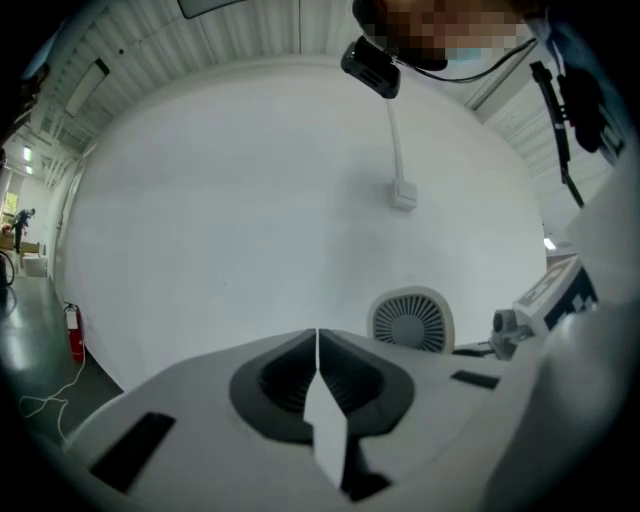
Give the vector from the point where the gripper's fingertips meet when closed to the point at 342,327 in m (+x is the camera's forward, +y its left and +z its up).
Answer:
(0.297, -0.055, -0.154)

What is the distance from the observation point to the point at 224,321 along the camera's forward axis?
0.394 m

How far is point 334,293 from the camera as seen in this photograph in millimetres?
418

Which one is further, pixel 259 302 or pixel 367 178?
pixel 367 178

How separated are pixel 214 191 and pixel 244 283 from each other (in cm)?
33.7

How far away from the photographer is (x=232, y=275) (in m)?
0.410

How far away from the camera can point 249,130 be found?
0.468m

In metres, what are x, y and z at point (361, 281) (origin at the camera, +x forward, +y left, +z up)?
(0.425, -0.118, -0.075)

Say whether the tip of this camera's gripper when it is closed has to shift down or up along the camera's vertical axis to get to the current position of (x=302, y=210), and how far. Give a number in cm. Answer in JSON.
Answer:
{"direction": "up", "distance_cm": 18.9}

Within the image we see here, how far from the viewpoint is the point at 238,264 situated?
1.360 feet

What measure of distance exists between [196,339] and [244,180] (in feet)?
1.837

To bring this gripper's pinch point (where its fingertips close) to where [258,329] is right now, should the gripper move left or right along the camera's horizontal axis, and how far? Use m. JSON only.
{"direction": "left", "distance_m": 0.189}

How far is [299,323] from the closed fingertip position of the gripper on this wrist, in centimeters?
33.2

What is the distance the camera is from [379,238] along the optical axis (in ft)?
1.446

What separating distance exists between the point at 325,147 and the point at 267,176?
0.751ft

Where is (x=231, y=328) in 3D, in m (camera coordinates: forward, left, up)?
(0.393, 0.270, -0.222)

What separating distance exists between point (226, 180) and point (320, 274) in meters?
0.453

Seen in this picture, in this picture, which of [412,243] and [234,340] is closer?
[234,340]

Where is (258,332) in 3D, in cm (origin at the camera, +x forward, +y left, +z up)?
(39.6, 18.2, -22.6)

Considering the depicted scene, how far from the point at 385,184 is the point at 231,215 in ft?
1.692

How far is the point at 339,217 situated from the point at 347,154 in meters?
0.246

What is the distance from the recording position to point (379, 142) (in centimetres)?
48.2

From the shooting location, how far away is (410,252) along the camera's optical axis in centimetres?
44.1

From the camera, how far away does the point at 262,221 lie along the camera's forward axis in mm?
431
